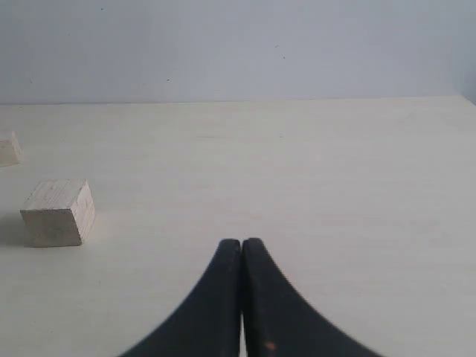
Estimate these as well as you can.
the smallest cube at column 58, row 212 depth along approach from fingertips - 22 cm.
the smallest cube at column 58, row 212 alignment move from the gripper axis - Left 17 cm; down 9 cm.
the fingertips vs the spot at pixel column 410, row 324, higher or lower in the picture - Higher.
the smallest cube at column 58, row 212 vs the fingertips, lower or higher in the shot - Higher.
